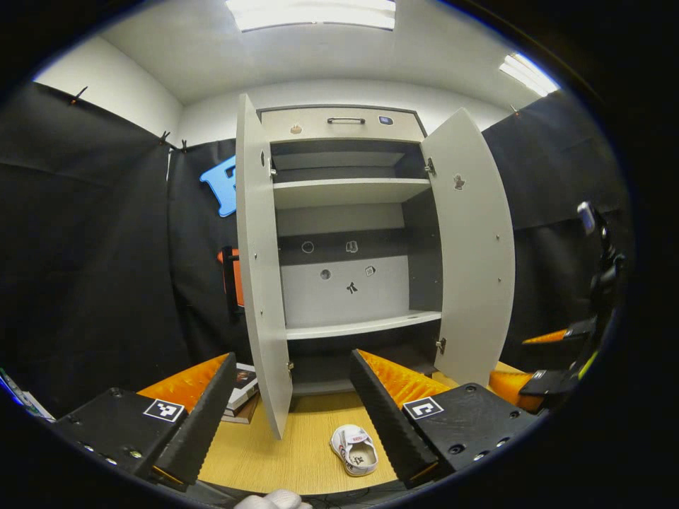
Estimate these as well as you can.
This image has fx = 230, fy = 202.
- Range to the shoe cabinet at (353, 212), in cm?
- 84.6 cm
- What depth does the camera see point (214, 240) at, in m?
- 0.948 m
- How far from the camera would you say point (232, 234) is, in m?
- 0.978 m
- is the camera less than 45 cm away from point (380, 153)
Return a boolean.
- false
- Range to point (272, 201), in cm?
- 51.1 cm
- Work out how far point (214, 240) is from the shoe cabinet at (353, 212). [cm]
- 65.6 cm
